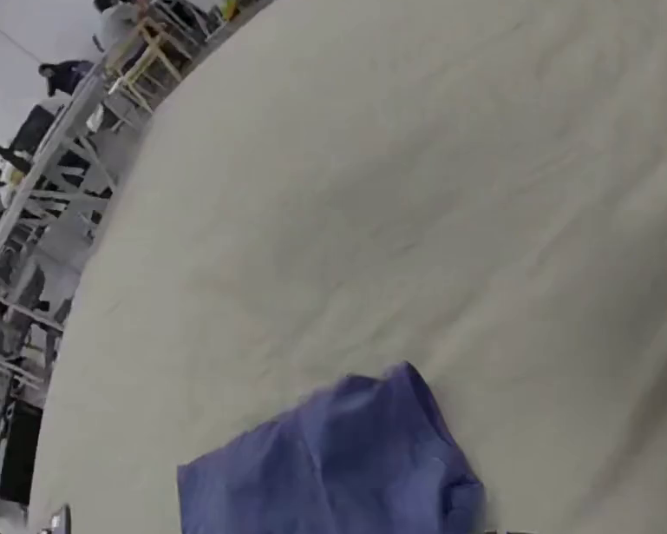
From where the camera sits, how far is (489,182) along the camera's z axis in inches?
14.76

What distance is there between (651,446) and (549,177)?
0.687 ft

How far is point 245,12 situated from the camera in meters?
4.286

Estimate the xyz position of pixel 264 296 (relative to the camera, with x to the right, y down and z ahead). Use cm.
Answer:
(-7.2, 2.9, 51.8)

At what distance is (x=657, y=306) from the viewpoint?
0.769ft

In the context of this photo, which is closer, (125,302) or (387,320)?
(387,320)

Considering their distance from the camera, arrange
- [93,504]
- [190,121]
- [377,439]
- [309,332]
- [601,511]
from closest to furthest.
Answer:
[601,511] < [377,439] < [309,332] < [93,504] < [190,121]

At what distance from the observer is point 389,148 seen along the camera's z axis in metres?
0.495

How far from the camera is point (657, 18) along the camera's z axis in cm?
33.7

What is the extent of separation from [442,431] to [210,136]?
0.823 meters

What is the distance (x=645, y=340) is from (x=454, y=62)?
382 mm

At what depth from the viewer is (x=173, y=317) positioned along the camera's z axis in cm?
66.4

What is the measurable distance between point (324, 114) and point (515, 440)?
503 mm

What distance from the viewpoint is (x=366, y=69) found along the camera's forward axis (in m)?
0.637

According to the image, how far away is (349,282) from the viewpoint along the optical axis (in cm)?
43.3

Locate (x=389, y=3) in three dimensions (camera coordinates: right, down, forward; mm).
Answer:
(62, -420, 727)

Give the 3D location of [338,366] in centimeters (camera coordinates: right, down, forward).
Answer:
(0.3, 7.9, 39.3)

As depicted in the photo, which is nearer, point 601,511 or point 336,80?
point 601,511

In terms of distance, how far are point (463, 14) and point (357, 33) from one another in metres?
0.226

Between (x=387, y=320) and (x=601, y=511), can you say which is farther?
(x=387, y=320)

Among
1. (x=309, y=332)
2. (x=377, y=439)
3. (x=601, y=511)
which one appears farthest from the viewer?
(x=309, y=332)

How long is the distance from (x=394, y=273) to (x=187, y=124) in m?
0.936

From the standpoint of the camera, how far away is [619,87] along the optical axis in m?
0.330
